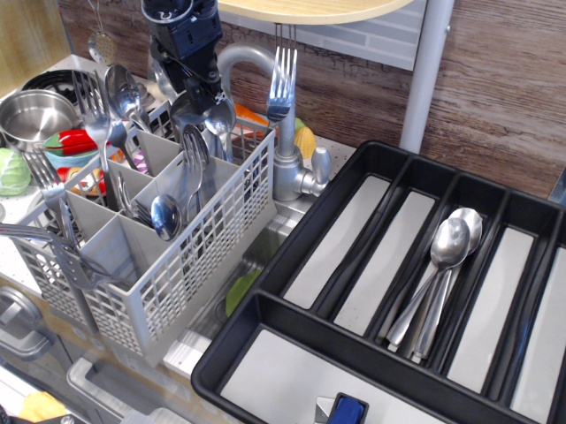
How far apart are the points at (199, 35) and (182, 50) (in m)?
0.019
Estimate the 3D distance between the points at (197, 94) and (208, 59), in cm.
3.3
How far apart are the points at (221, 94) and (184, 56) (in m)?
0.044
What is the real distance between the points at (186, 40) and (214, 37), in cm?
3.0
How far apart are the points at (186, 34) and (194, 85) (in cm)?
4.2
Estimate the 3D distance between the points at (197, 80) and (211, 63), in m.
0.021
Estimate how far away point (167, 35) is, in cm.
43.8
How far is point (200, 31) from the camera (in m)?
0.445
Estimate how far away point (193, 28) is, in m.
0.438
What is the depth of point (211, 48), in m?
0.459
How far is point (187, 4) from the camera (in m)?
0.420
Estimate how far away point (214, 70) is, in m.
0.447
